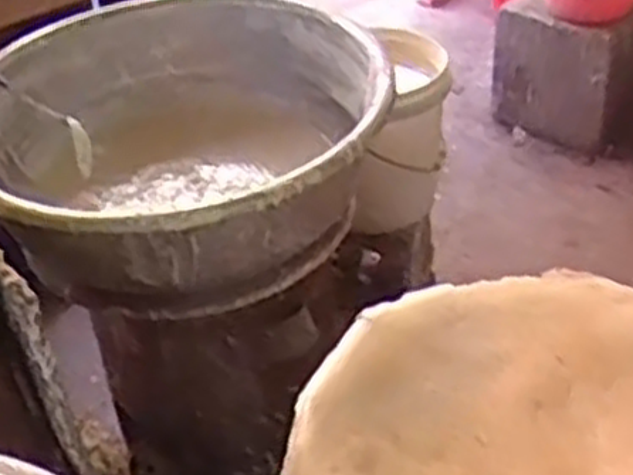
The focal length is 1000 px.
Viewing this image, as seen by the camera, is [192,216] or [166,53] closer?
[192,216]

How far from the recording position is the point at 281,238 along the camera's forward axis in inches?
48.61

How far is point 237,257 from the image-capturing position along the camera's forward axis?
1195mm

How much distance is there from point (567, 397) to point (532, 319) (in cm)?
8.2

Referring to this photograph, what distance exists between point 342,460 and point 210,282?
58.0cm

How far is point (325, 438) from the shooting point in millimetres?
663

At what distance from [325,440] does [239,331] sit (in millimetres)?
712

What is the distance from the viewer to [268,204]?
1.117 m

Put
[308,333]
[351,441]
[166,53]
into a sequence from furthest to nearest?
[166,53], [308,333], [351,441]

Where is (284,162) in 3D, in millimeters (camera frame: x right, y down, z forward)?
(-50, -118, 1571)

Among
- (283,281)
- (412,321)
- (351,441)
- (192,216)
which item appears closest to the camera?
(351,441)

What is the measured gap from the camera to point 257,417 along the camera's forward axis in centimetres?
146.4

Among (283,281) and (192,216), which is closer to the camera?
(192,216)

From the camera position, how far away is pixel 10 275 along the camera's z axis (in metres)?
1.037

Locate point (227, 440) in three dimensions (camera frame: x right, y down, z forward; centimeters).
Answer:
(-13.3, 30.4, 149.2)

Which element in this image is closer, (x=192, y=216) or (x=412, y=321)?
(x=412, y=321)

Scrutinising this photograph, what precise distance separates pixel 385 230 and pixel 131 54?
49.6 centimetres

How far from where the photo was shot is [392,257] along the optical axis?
5.700 feet

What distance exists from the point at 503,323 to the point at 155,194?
745mm

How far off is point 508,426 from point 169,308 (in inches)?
25.10

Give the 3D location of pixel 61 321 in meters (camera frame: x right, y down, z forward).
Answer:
(-0.496, 0.163, 1.934)

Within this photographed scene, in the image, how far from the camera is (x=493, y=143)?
2.404m

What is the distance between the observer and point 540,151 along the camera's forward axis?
2.378 meters
